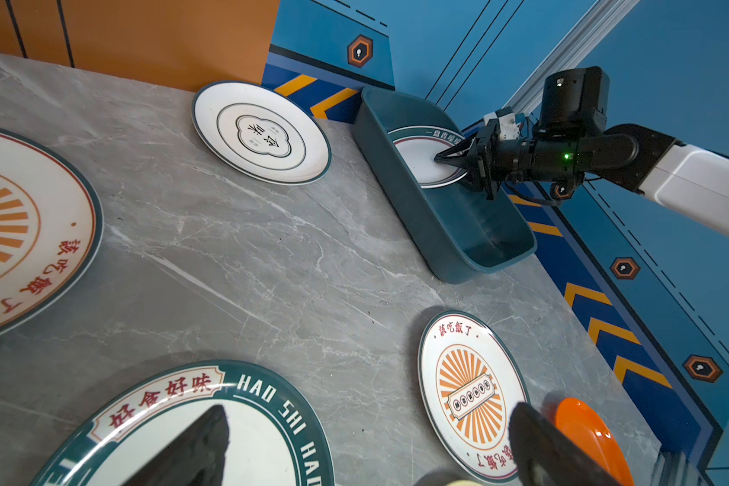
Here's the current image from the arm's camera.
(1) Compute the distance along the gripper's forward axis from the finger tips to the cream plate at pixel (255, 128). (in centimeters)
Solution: 36.7
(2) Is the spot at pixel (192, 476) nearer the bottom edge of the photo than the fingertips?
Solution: Yes.
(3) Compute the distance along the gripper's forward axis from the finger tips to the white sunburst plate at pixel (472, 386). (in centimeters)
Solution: 19.4
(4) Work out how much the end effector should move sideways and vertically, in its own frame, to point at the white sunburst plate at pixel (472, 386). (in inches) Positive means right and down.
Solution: 5.0, 8.5
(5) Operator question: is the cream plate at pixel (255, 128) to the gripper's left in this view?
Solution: Yes.
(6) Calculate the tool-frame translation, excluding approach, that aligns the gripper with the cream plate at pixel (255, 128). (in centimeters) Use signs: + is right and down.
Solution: -15.9, -5.3
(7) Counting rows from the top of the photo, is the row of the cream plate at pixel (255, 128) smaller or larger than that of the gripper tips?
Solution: Smaller.
